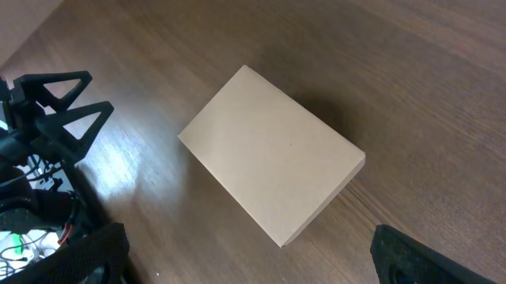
Query: Tell me whether the jaws would still fall short of the container seen at (273,150) once pushed 0.1m along their axis.
a: No b: Yes
Result: b: Yes
Query: Does the end effector need a leftward or rightward shift to align with the container seen at (273,150)?
a: right b: left
Result: a: right
